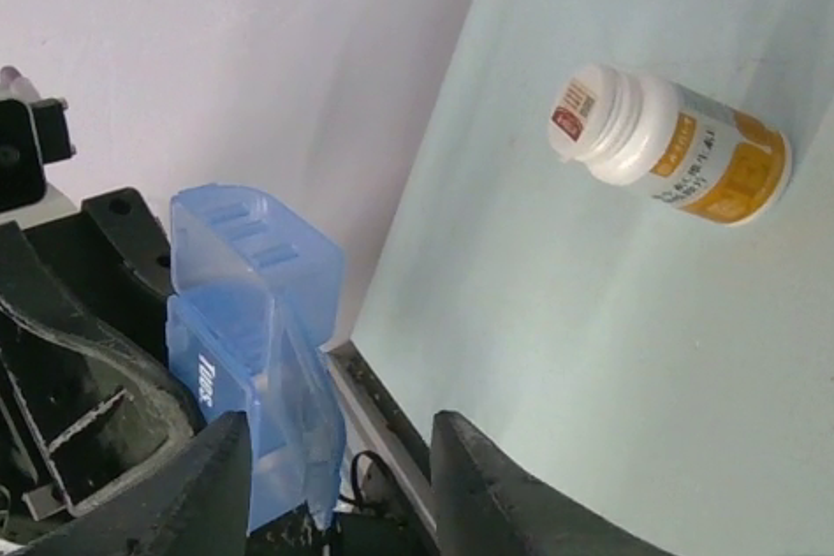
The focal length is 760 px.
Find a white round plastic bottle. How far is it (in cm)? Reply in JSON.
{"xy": [662, 141], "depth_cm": 31.5}
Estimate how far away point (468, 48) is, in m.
0.681
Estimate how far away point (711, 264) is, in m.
0.373
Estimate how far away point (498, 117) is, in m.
0.603
